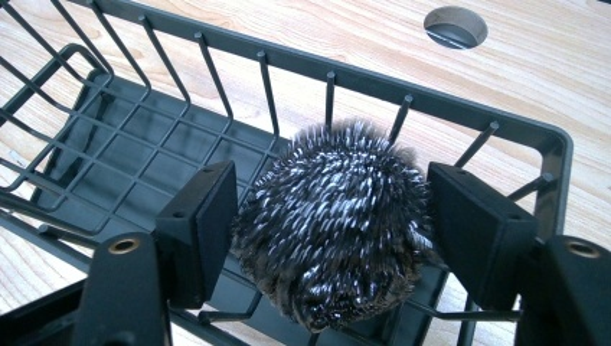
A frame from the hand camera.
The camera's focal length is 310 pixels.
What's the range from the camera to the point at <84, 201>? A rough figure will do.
Estimated at 17 cm.
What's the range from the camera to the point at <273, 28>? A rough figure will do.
The camera is 26 cm from the point at <273, 28>.
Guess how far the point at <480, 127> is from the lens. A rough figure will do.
I'd say 10 cm.
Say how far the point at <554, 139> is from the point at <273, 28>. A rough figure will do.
Roughly 23 cm.
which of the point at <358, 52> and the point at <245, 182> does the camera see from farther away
The point at <358, 52> is farther.
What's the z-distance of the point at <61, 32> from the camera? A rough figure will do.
I'd estimate 27 cm.
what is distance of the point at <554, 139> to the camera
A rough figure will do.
9 cm.
